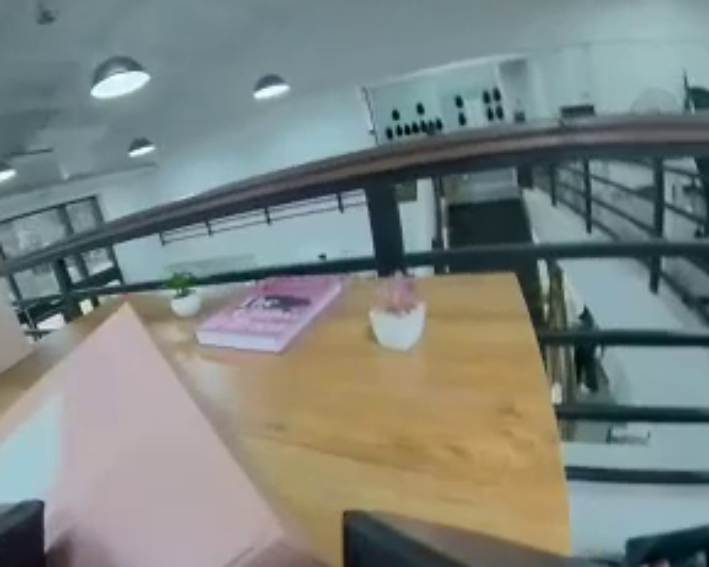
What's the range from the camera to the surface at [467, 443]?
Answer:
0.32 m
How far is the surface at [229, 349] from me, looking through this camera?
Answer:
0.52 m
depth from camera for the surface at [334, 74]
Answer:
6.19 m
